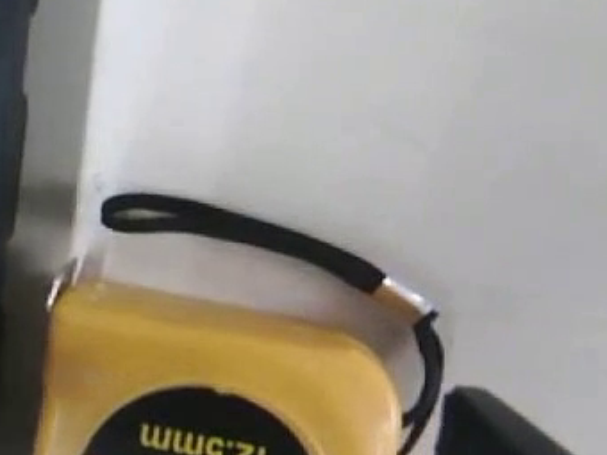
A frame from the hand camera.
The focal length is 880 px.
is the surface at (11, 124) nearer to camera compared to the surface at (172, 147)
Return JSON.
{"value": true}

Along the viewing direction, how far away is the surface at (304, 198)? Give it in centimeters. A rough figure will do. Return JSON.
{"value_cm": 15}

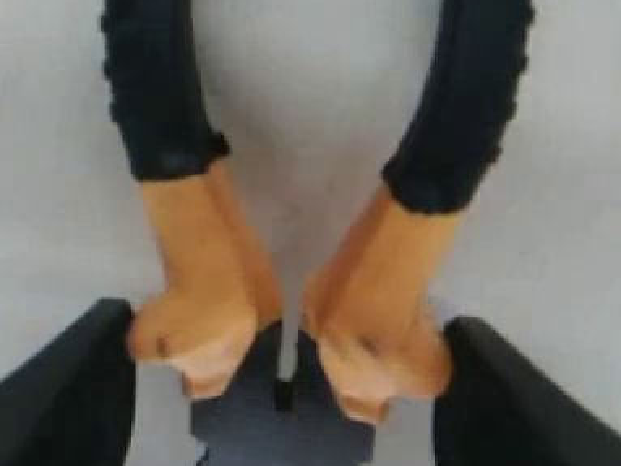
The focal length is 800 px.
Along the viewing direction, how far away is the surface at (412, 64)? Give it in centimeters. A rough figure will do. Return JSON.
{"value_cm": 12}

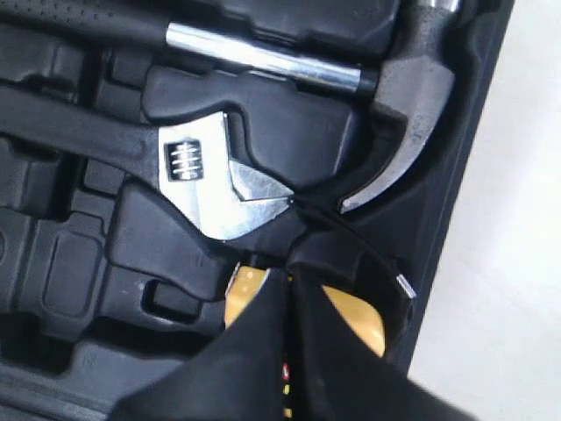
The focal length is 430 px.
Along the viewing direction, how far away is the surface at (311, 247)? Give it in centimeters. A rough figure will do. Return JSON.
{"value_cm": 17}

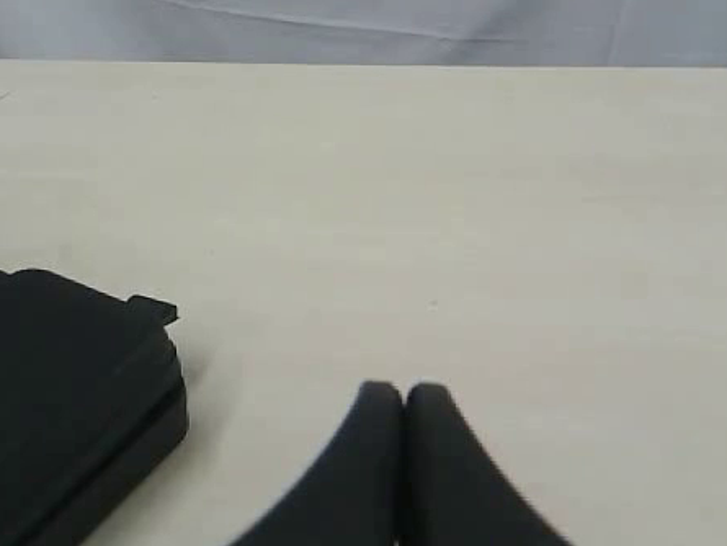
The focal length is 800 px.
Along the viewing direction, how far away is the surface at (641, 97)? Give it in centimeters. A rough figure will do. Return JSON.
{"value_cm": 58}

